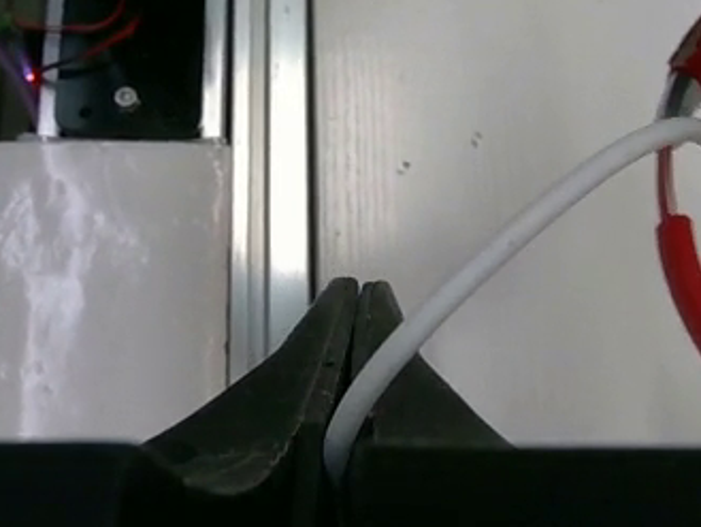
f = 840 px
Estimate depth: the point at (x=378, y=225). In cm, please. 41 cm
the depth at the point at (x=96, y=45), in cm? 41 cm
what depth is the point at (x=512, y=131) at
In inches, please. 17 in
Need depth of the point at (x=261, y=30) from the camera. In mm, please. 433 mm
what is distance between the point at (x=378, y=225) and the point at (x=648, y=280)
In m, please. 0.14 m
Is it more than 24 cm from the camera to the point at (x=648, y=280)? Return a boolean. true
